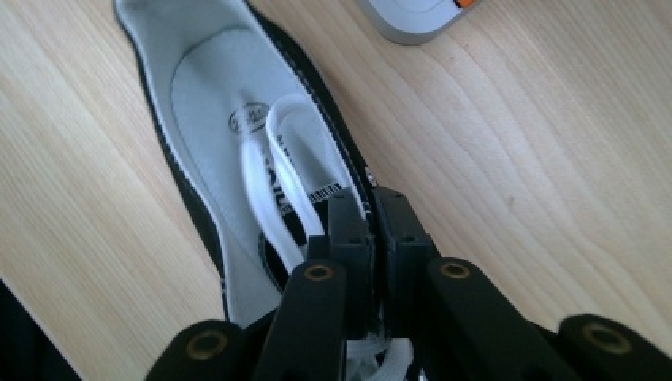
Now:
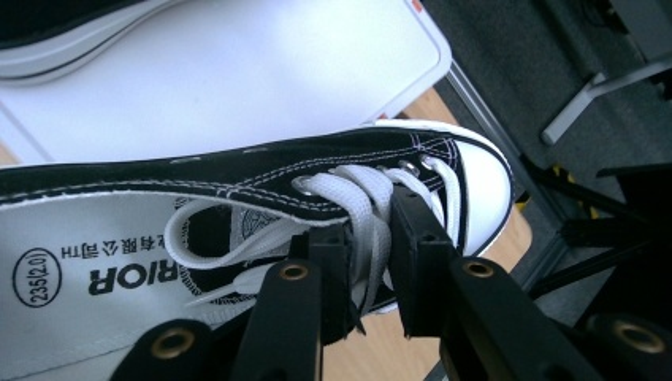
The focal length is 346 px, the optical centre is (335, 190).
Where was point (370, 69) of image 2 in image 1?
out of view
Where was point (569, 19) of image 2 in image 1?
out of view
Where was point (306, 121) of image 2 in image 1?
out of view
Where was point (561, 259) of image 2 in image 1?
out of view
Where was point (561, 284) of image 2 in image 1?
out of view
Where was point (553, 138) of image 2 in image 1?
out of view
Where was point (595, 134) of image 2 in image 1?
out of view
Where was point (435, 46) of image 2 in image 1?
out of view
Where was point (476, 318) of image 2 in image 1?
on the gripper
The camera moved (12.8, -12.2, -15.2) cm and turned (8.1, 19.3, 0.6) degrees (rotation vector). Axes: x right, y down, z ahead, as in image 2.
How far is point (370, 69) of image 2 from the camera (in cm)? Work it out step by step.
In image 1: out of view, so can't triangulate
Depth by eye ≈ 40.8 cm
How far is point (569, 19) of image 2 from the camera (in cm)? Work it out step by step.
In image 1: out of view, so can't triangulate
Depth by eye ≈ 159.5 cm
